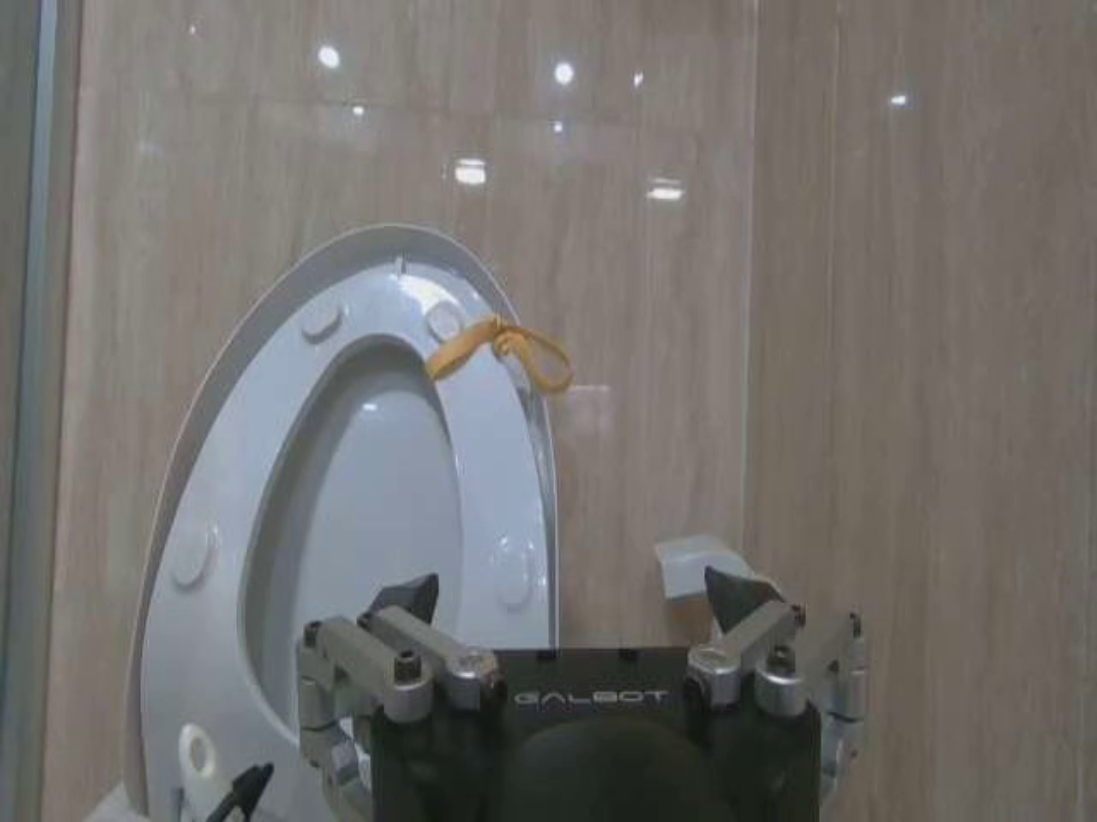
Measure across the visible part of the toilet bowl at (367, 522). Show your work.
True size: about 37.4 cm
Edge pixels: (156, 520), (554, 525)
Apparent size = sqrt((554 - 156)^2 + (525 - 520)^2) = 398 px
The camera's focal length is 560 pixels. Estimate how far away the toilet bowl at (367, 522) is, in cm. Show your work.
Depth = focal length * true size / apparent size = 560 * 37.4 / 398 = 52.6 cm
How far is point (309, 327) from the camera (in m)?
0.568
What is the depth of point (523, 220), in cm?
71.3
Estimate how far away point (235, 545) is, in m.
0.507
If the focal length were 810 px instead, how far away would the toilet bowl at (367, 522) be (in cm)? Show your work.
Depth = focal length * true size / apparent size = 810 * 37.4 / 398 = 76.1 cm
